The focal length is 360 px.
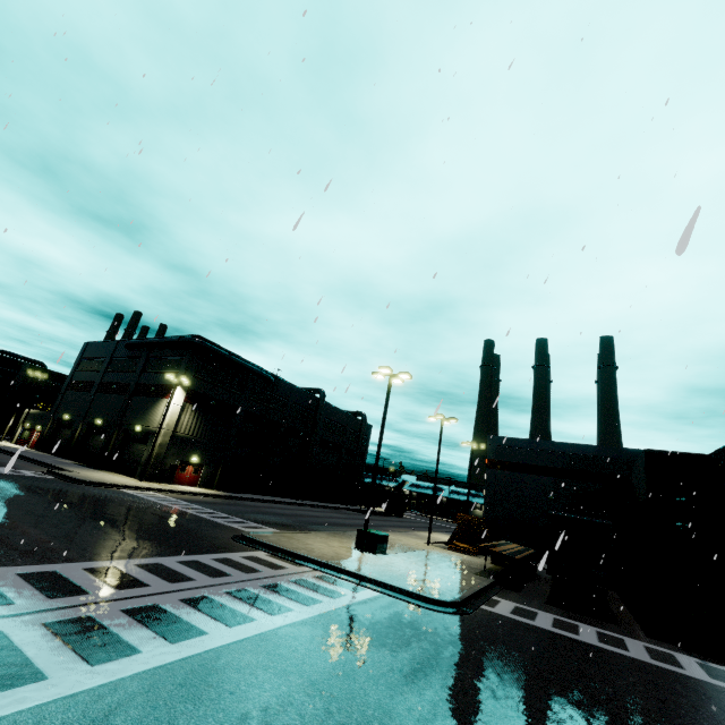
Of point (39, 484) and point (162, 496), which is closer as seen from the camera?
point (39, 484)

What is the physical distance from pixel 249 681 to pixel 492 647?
22.8 ft

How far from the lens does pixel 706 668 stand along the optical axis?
11609mm

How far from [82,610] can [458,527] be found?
27.8m

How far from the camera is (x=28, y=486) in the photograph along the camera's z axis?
20297mm

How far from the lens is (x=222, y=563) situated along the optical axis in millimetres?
12641

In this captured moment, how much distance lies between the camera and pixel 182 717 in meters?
4.88

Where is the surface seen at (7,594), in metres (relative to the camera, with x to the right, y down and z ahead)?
(-7.20, 4.70, 7.35)

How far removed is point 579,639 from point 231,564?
12016mm

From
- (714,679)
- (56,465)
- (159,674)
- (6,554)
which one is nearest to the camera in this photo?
(159,674)

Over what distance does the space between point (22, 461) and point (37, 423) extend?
2062cm

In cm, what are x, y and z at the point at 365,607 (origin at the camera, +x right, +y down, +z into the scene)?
(9, 741, 1095)

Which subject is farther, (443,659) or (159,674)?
(443,659)

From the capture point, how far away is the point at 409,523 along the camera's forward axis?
168ft

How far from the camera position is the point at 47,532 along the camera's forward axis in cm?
1212

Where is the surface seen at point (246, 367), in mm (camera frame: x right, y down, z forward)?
(-13453, 591, 42000)

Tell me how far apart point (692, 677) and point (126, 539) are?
61.0 ft

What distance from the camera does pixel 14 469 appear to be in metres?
26.1

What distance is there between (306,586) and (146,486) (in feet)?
78.1

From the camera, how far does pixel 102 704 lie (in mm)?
4840

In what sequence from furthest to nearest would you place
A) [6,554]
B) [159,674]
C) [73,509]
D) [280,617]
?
[73,509], [6,554], [280,617], [159,674]

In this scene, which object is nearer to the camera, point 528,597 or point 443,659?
point 443,659

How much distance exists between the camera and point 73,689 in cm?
500
